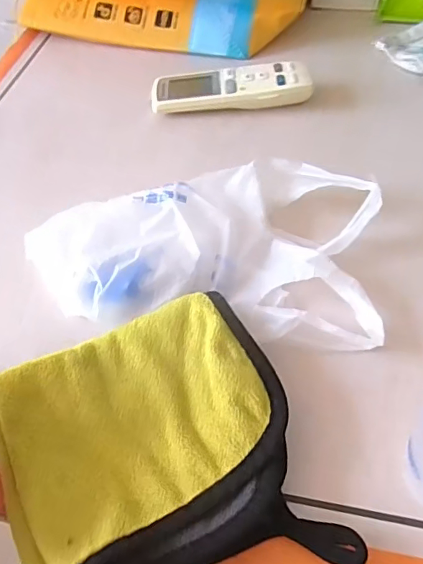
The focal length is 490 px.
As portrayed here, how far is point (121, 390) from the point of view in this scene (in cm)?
28.7

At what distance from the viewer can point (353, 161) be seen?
42.6 centimetres

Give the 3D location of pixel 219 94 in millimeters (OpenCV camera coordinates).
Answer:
(8, -179, 464)

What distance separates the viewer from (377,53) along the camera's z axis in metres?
0.529

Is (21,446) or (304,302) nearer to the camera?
(21,446)

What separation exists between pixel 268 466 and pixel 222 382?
0.049 meters

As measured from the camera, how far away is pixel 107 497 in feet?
0.816

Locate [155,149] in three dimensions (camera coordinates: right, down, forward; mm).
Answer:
(-53, -125, 457)

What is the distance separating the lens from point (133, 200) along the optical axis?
358mm

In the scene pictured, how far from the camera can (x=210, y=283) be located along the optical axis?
337 millimetres

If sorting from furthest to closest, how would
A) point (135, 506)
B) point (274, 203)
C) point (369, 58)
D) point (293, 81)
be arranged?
point (369, 58), point (293, 81), point (274, 203), point (135, 506)

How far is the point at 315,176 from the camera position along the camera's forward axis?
1.212 ft

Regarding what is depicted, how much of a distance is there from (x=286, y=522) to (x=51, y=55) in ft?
1.729

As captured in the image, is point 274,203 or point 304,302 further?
point 274,203

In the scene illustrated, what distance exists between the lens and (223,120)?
1.526ft

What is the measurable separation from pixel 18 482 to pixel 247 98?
369mm

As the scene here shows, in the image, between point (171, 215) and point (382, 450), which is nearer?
point (382, 450)

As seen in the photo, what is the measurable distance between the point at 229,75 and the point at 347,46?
161 mm

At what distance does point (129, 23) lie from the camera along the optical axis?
54.2cm

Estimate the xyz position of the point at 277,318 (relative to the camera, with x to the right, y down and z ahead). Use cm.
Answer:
(4.1, 2.3, 30.7)

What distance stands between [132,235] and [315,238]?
13.9 centimetres

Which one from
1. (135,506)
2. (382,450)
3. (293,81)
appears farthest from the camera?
(293,81)
